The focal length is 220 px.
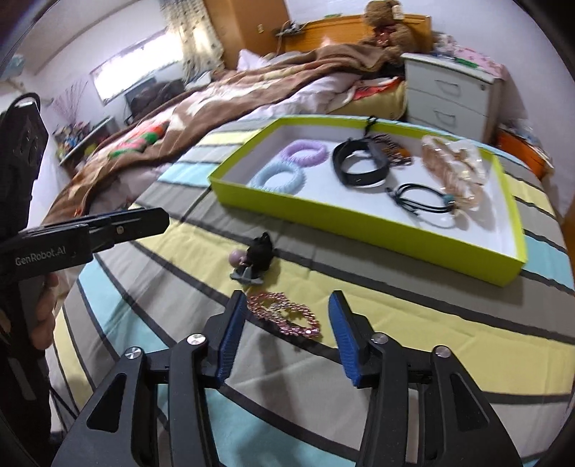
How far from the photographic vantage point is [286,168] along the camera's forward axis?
22.9cm

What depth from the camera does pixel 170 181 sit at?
297 mm

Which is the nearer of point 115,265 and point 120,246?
point 115,265

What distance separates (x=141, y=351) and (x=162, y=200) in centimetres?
24.9

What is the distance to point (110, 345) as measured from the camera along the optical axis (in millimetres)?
141

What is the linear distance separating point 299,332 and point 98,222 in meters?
0.134

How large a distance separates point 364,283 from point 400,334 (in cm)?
4.3

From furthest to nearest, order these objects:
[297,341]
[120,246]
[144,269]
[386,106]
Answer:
1. [386,106]
2. [120,246]
3. [144,269]
4. [297,341]

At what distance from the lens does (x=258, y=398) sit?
0.106m

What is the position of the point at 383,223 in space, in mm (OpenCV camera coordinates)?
(61, -11, 129)

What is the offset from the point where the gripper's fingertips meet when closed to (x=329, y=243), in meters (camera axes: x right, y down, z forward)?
(0.032, -0.035, 0.037)

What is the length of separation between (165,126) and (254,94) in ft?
1.283

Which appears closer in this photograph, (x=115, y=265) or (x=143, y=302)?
(x=143, y=302)

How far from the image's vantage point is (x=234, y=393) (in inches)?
4.35

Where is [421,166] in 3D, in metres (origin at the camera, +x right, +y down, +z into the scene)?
(0.146, -0.082, 0.198)

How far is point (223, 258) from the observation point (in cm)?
17.9

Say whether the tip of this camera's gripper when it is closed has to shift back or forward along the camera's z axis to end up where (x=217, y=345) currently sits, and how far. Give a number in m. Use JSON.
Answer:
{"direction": "back", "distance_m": 0.055}

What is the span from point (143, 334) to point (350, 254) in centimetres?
18.0

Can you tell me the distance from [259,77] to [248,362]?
4.493ft

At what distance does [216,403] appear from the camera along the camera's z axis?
10.7 centimetres

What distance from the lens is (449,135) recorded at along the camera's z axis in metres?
0.229

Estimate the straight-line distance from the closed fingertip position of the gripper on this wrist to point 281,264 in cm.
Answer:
4.0

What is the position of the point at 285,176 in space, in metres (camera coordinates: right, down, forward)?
(-0.001, -0.069, 0.228)

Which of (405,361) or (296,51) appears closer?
(405,361)

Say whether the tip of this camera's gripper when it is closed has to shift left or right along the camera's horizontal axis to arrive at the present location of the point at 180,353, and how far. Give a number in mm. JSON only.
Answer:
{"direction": "left", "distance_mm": 39}

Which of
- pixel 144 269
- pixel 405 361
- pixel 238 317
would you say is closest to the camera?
pixel 405 361

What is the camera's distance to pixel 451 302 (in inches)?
4.45
